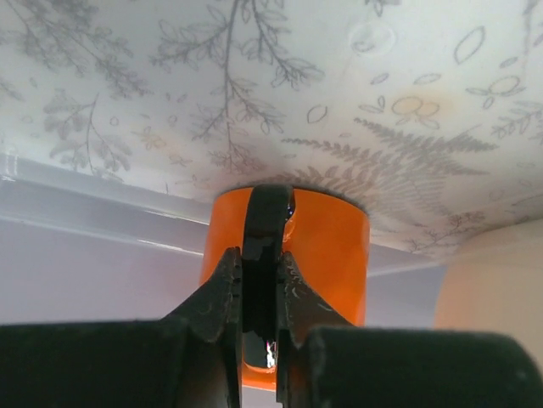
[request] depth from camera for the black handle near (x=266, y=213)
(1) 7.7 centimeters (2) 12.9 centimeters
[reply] 2
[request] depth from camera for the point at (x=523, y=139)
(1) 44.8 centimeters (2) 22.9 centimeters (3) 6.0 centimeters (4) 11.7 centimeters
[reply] 4
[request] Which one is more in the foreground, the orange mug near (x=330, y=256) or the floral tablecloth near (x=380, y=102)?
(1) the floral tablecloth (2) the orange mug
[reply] 1
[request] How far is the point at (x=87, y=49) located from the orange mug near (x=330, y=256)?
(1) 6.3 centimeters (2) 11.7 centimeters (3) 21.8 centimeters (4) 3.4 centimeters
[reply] 2
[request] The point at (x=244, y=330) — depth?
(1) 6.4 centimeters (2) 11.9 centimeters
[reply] 2
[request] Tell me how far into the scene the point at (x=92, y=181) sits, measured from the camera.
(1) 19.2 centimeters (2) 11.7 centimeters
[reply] 1
